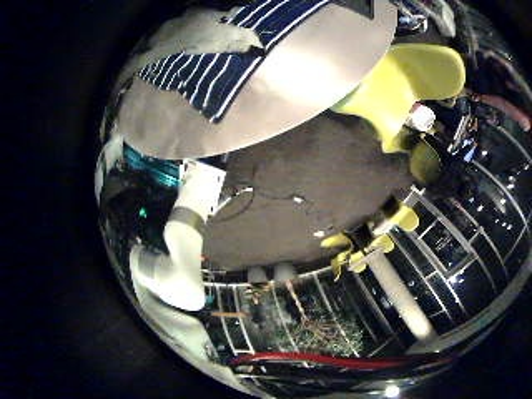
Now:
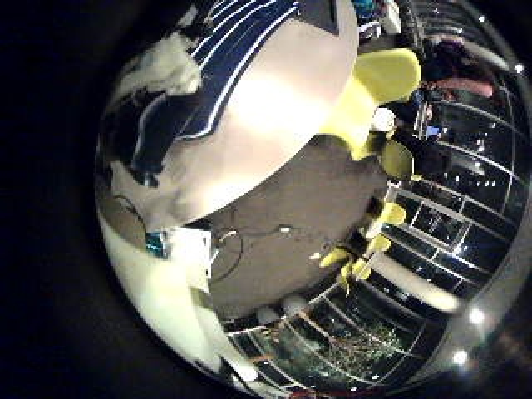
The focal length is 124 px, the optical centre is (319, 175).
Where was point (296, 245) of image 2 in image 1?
[305, 218]
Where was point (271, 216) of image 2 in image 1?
[289, 184]
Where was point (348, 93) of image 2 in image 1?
[387, 80]
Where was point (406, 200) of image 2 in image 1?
[424, 210]
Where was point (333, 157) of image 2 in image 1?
[363, 143]
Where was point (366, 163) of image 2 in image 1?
[395, 159]
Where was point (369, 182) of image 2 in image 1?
[394, 179]
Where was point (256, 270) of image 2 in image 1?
[262, 229]
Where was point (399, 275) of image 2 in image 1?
[391, 281]
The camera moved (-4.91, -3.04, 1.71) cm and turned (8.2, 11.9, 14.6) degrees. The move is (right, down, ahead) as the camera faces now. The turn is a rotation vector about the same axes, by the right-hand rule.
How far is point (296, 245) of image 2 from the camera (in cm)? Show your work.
In image 1: (305, 218)
Lens distortion: too large to triangulate
Depth ≈ 151.2 cm
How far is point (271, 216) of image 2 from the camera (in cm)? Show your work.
In image 1: (289, 184)
Lens distortion: small
With the camera's turn undone = (289, 184) rotated by (-8.2, -11.9, -14.6) degrees = (265, 215)
Disparity in x = 265 − 271 = -6 px, too small to triangulate
Depth ≈ 114.3 cm
